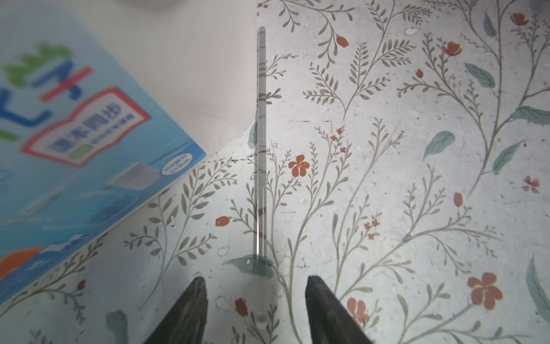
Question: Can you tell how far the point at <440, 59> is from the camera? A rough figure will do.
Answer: About 6 in.

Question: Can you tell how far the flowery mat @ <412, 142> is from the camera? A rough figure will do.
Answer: About 6 in.

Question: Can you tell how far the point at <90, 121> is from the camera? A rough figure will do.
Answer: About 2 in.

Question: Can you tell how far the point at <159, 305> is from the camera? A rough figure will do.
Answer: About 5 in.

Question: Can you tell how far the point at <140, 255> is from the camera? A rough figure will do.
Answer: About 5 in.

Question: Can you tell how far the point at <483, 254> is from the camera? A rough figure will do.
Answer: About 5 in.

